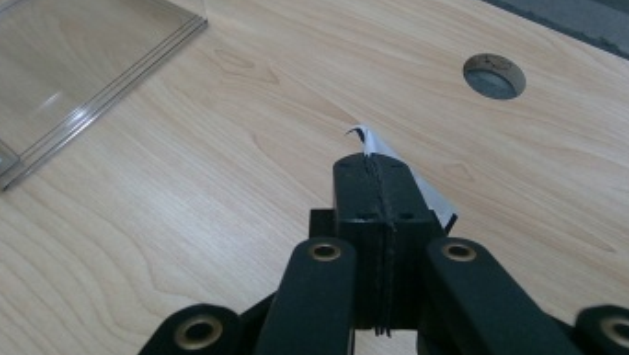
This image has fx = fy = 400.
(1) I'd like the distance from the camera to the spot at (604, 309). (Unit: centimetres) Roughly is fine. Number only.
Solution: 6
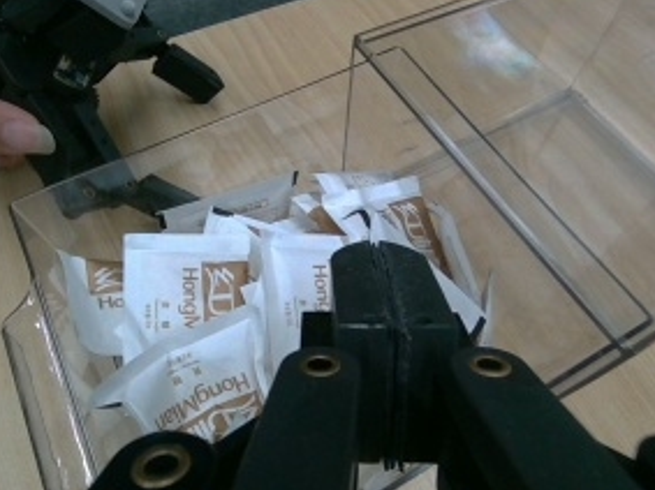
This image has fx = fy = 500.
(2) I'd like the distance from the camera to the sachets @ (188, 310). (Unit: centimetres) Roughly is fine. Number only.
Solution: 19
